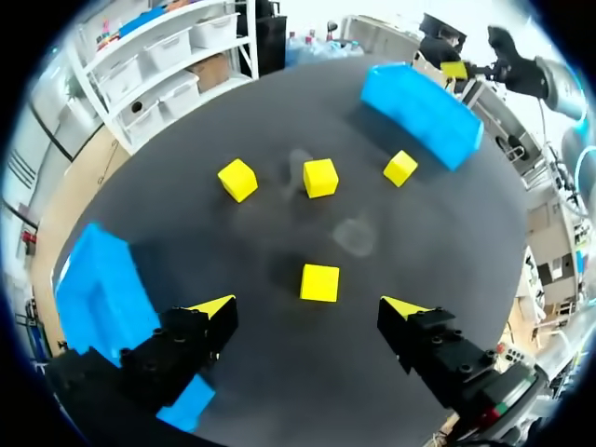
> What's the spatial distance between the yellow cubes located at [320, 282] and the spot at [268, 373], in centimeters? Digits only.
11.1
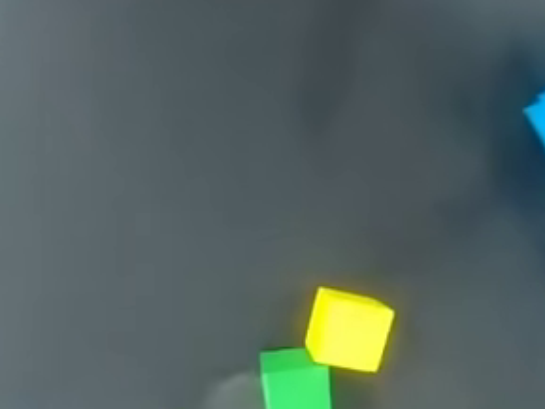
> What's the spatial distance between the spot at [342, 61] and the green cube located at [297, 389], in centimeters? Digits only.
16.1
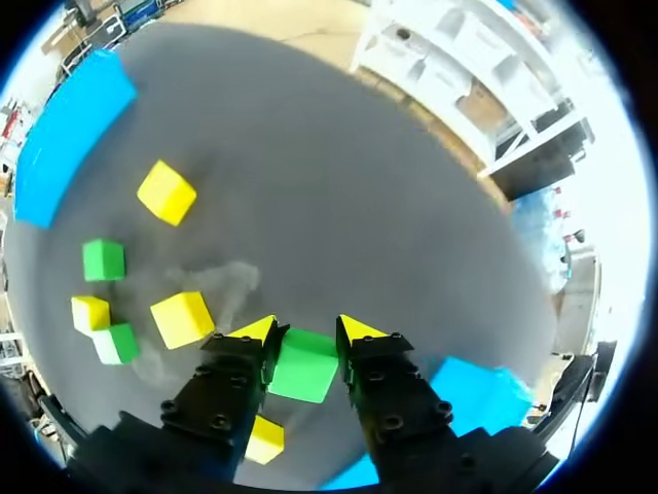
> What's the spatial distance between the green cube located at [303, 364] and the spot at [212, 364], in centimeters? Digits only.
5.1
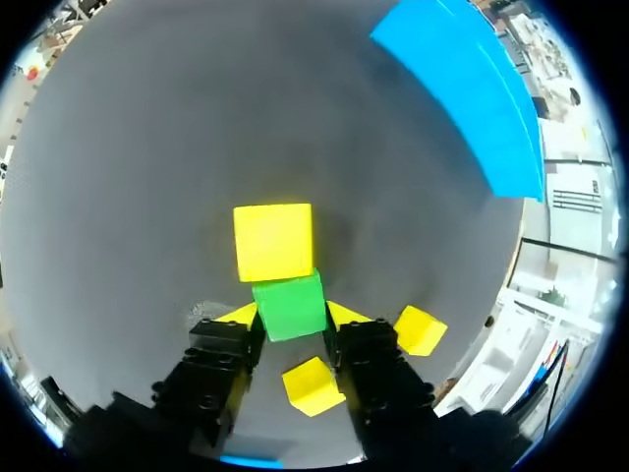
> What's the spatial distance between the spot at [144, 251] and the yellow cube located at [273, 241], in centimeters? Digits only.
7.8
